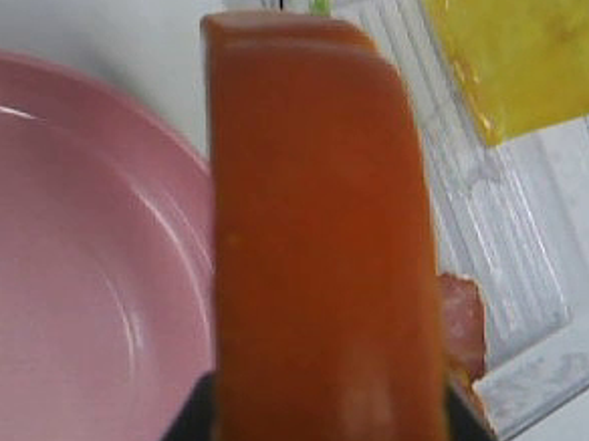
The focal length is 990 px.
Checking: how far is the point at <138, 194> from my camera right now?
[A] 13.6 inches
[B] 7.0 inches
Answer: [A]
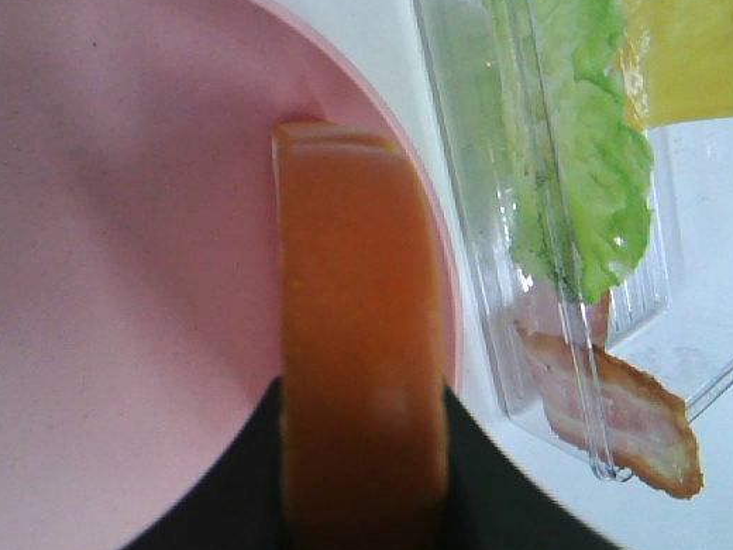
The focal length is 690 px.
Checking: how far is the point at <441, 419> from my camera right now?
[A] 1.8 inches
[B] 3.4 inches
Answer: [B]
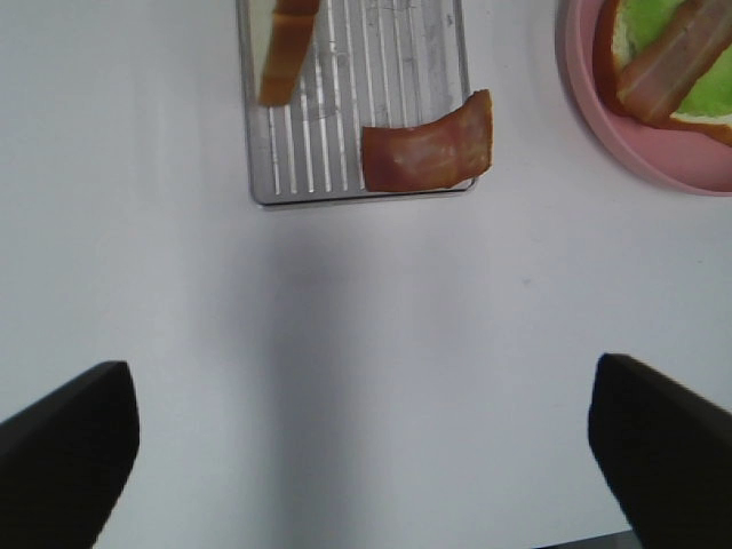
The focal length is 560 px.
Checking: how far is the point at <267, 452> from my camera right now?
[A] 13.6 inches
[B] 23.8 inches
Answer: [A]
